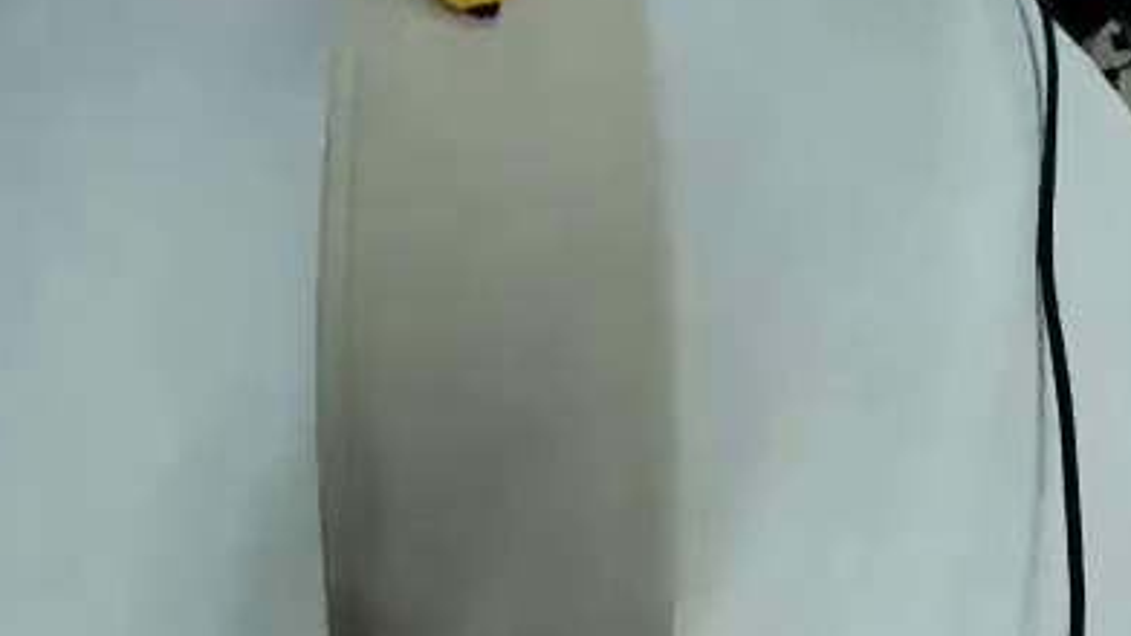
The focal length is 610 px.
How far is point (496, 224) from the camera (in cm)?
9.8
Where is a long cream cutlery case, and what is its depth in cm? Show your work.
Location: (504, 385)
Edges: (318, 430), (674, 422)
Size in pixels = sqrt((674 - 318)^2 + (430 - 422)^2) = 356 px
Physical size ≈ 5.9 cm
Distance = focal length * physical size / size in pixels = 610 * 5.9 / 356 = 10.1 cm
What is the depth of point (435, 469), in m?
0.095
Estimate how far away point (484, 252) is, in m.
0.098
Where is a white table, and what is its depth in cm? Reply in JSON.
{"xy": [27, 304], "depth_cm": 13.3}
